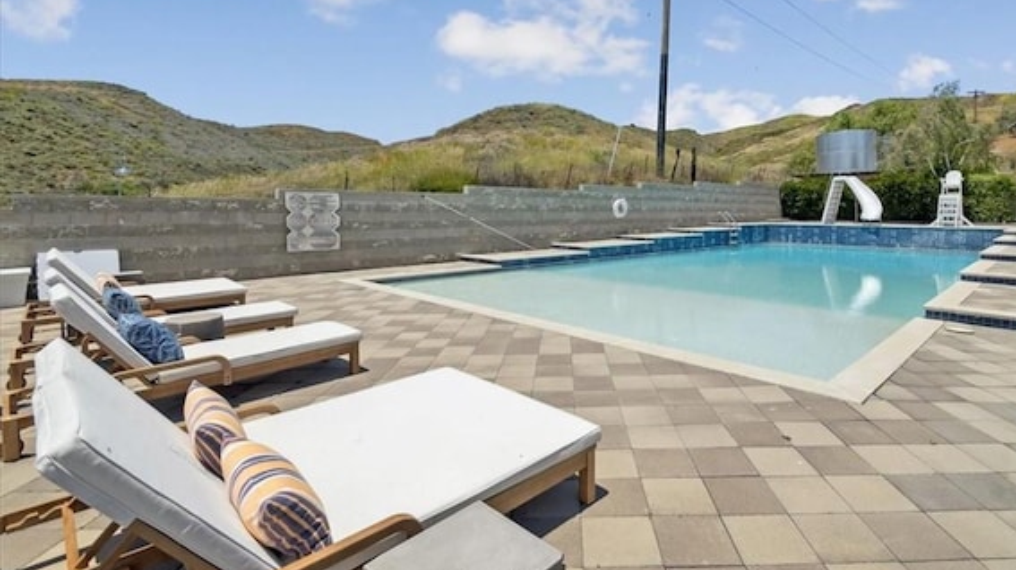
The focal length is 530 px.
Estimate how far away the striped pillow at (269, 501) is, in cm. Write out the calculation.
Endpoints: (236, 439), (308, 555)
True size ~ 36.2 cm
Apparent size = sqrt((308 - 236)**2 + (555 - 439)**2) = 137 px
Depth = focal length * true size / apparent size = 530 * 36.2 / 137 = 140.0 cm
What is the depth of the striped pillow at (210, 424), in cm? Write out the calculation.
Endpoints: (183, 400), (246, 438)
True size ~ 24.1 cm
Apparent size = sqrt((246 - 183)**2 + (438 - 400)**2) = 74 px
Depth = focal length * true size / apparent size = 530 * 24.1 / 74 = 172.6 cm
